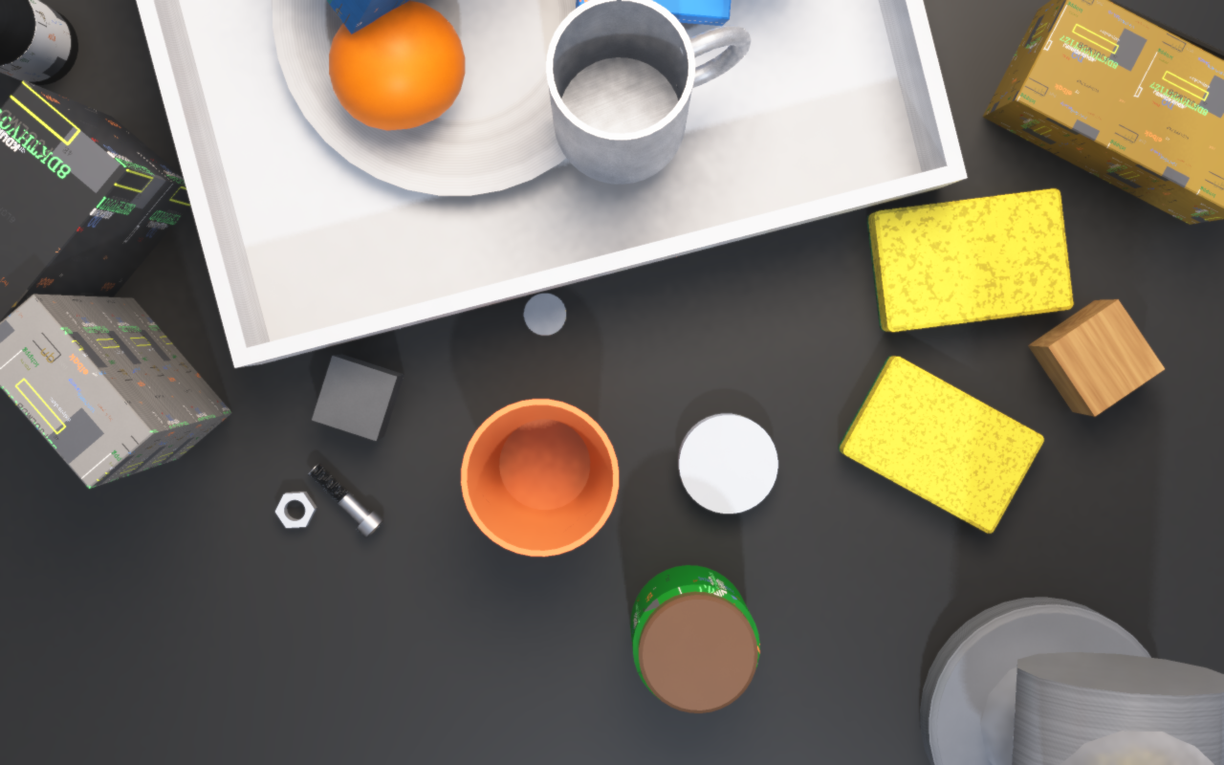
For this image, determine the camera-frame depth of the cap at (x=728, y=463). 100 centimeters.
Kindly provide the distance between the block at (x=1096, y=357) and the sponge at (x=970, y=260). 9 centimeters.
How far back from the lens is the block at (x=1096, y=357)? 98 centimeters.
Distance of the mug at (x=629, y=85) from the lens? 99 centimeters.
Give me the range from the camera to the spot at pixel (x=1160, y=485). 103 centimeters.
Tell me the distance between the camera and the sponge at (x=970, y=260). 99 centimeters.
